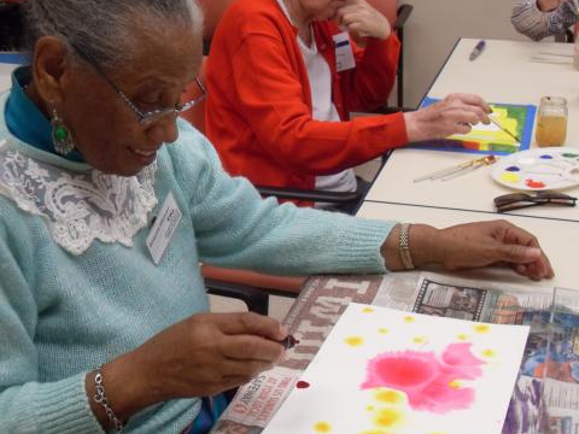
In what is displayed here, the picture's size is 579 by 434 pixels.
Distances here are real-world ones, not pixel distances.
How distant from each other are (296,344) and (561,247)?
0.55m

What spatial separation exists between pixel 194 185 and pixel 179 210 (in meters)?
0.08

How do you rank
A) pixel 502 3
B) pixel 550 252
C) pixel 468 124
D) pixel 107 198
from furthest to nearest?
pixel 502 3 > pixel 468 124 > pixel 550 252 > pixel 107 198

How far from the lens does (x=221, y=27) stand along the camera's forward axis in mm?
2007

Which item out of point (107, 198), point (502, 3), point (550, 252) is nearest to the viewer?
point (107, 198)

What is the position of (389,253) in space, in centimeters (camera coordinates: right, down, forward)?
(16, 6, 136)

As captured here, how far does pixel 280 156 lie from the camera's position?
1966 millimetres

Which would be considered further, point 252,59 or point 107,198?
point 252,59

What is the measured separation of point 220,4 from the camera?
12.5 feet

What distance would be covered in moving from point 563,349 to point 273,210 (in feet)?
1.80

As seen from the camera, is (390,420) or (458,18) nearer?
(390,420)

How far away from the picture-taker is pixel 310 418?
103 centimetres

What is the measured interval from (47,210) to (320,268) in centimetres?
49

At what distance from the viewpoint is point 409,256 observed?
4.45ft

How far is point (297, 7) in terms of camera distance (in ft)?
6.87

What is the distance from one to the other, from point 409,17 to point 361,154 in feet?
7.37

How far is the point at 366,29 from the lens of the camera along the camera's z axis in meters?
2.23

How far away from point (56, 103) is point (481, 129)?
1.24 m

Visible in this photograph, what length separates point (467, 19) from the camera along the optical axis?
3.93 meters

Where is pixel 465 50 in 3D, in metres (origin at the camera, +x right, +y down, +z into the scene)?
(0.59, -0.56, 2.76)

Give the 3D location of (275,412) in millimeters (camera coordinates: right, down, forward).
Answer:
(-18, 249, 1039)

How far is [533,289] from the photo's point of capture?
4.27 ft
